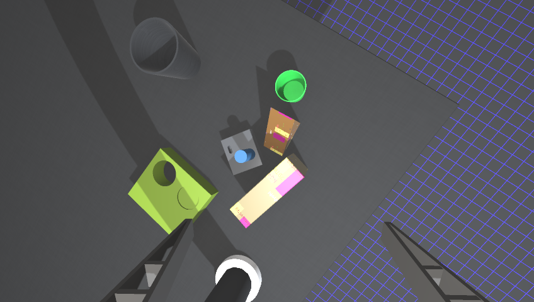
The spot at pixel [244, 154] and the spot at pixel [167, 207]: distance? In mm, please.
205
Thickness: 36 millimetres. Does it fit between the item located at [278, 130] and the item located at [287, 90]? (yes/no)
No
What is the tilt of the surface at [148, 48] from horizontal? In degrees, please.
82
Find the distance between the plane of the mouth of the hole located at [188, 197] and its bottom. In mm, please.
3
